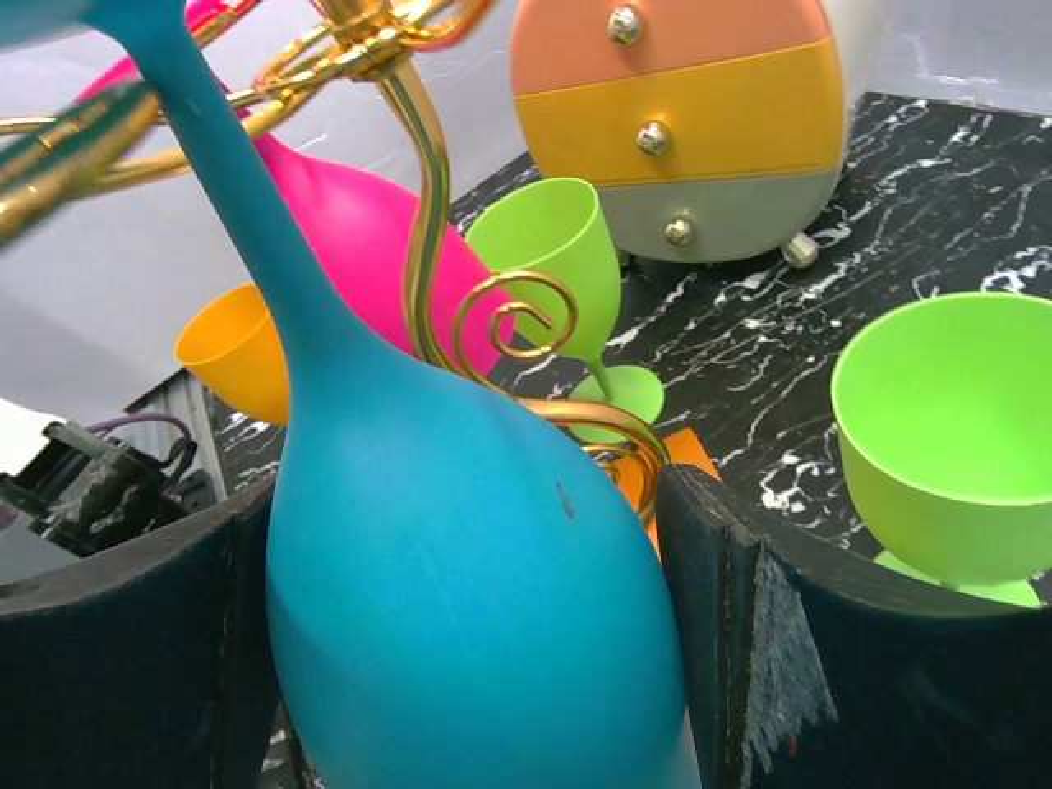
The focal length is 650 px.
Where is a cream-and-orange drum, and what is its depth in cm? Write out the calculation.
Pixel: (702, 110)
Edge pixels: (525, 133), (848, 133)
Size in the image = 848 - 525 = 323 px
True size ≈ 22.3 cm
Distance from the camera = focal length * true size / size in the image = 650 * 22.3 / 323 = 44.9 cm
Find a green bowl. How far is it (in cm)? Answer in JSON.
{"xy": [944, 382], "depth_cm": 23.8}
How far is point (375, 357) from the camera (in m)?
0.098
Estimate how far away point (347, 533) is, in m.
0.089
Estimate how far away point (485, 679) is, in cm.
8.3
